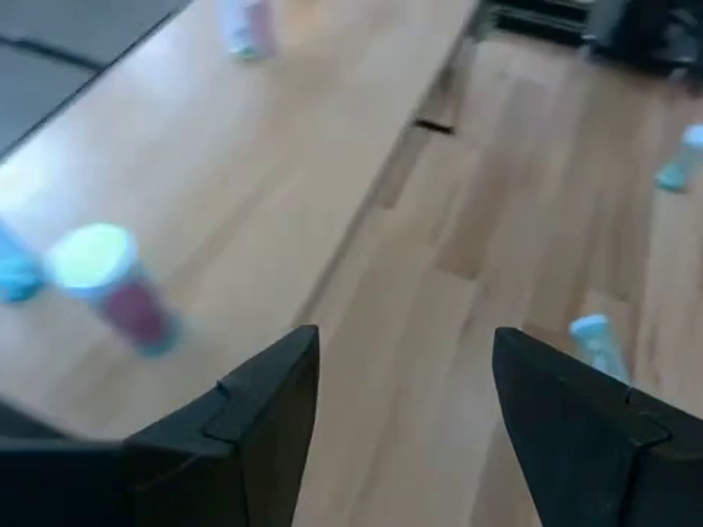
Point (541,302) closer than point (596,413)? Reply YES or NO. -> NO
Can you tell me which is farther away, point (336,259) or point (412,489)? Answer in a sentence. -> Point (412,489) is further away.
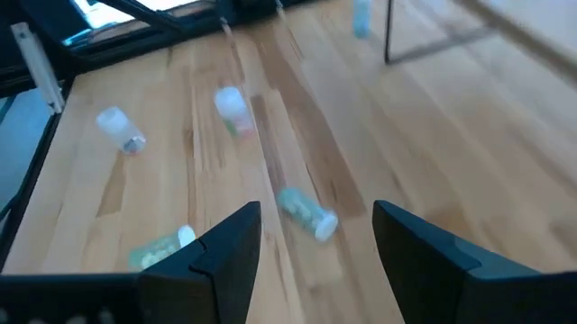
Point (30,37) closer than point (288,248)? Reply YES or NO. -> NO
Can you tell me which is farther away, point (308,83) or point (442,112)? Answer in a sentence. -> Point (308,83) is further away.
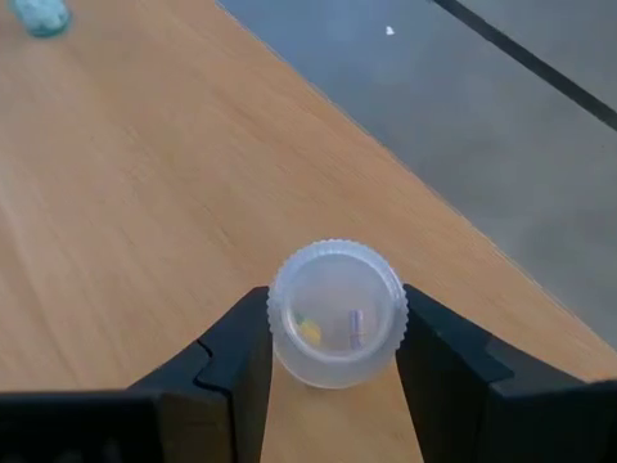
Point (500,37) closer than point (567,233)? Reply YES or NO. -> NO
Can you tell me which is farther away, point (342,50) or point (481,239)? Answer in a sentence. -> Point (342,50) is further away.
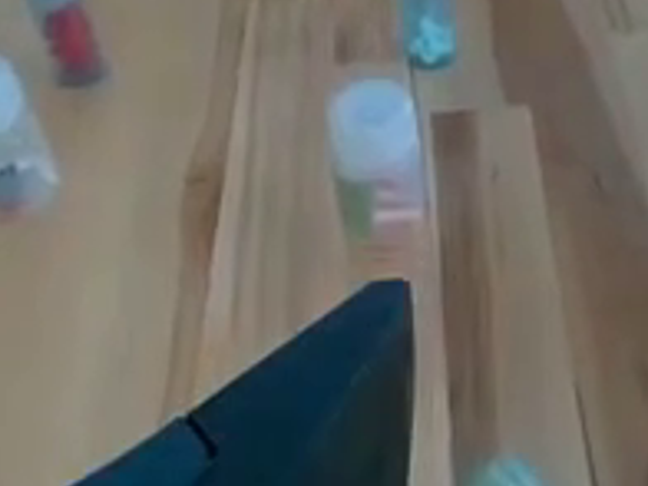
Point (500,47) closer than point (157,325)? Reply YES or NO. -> NO
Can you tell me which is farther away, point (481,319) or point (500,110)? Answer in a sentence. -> Point (500,110) is further away.
